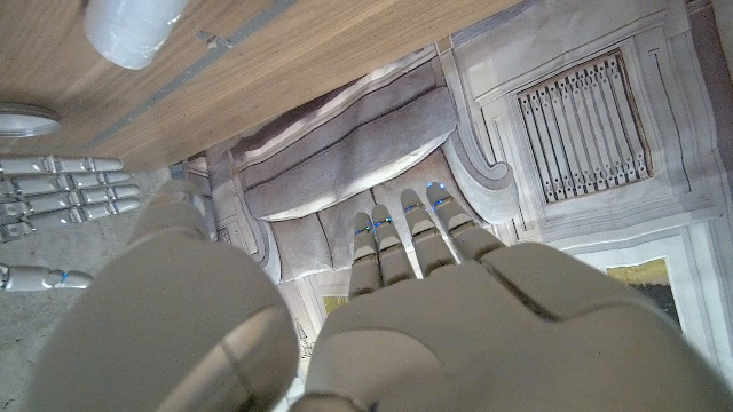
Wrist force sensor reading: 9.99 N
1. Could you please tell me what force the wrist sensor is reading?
The wrist force sensor reads 9.99 N.
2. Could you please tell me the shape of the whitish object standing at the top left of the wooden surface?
It is roughly cylindrical.
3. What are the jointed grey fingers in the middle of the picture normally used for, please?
Gripping and handling objects.
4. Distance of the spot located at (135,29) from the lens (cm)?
19.8
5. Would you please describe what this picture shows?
Grey robotic hands are seen beside a wood-grain surface, above a wrinkled printed sheet that shows what looks like carved architectural or furniture details.
